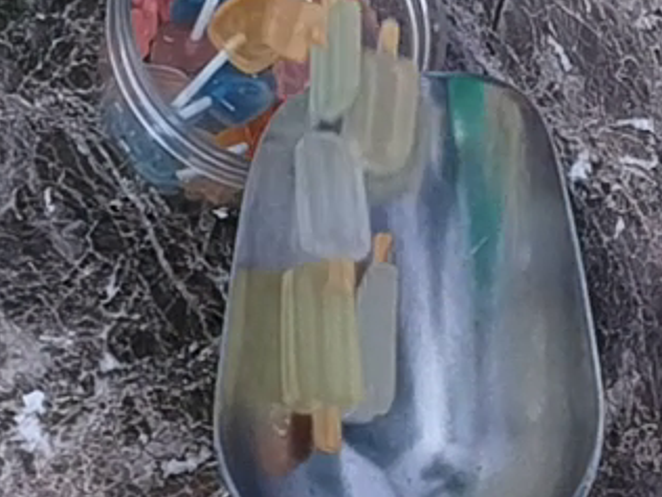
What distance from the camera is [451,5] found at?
0.252 m

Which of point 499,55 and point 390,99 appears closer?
point 390,99

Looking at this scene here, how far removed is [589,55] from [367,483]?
0.775 feet

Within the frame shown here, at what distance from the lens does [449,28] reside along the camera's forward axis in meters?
0.251

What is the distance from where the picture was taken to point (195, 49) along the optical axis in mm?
163

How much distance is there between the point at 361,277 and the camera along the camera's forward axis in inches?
4.25

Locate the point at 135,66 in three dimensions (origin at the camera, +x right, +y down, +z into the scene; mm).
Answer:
(-45, -41, 156)

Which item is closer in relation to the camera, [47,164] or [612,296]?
[47,164]

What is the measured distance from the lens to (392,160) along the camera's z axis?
4.65 inches

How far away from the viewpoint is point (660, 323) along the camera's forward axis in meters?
0.284

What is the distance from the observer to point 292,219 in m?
0.114

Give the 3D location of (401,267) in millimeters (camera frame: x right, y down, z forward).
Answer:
(11, 3, 109)

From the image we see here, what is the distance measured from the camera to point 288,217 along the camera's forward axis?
0.115 metres

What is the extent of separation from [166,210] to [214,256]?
20 mm

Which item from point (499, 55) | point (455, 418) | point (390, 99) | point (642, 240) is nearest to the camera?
point (455, 418)

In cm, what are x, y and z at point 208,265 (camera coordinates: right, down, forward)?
(-3.7, 0.5, 21.4)

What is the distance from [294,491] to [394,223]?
0.044 metres

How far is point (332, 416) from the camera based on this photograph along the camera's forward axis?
0.099m

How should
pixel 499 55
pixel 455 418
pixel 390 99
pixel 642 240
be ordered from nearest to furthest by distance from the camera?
pixel 455 418
pixel 390 99
pixel 499 55
pixel 642 240

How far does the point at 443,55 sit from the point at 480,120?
0.137 meters

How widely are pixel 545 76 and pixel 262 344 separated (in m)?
0.204

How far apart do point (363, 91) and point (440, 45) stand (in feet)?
0.441

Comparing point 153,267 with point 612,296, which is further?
point 612,296
